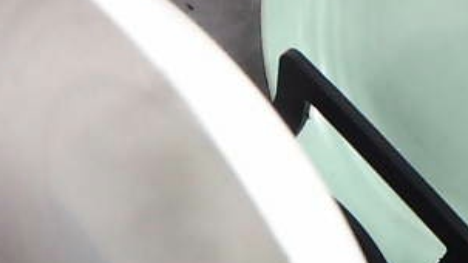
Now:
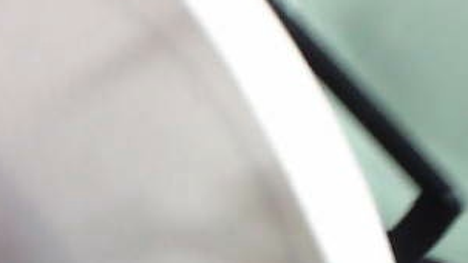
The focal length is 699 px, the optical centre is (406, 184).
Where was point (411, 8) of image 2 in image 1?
[441, 78]
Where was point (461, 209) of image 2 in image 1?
out of view
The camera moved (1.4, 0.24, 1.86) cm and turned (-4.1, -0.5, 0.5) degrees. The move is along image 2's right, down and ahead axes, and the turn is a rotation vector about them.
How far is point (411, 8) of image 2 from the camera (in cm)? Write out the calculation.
Same point in image 1: (441, 78)
Lens distortion: small
Corrected for the turn = (441, 78) rotated by (4.1, 0.5, -0.5) degrees = (446, 26)
Parallax in x = 446 − 411 = 35 px
Pixels from centre = 446 − 406 = 40 px
Depth = (focal length × move right − pixels from centre × move ahead) / parallax = (699 × 1.4 − 40 × 1.86) / 35 = (978.6 − 74.4) / 35 = 904.2 / 35 = 25.8 cm
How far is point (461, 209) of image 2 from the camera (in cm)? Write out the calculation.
Same point in image 1: out of view, so can't triangulate
Depth by eye ≈ 22.1 cm
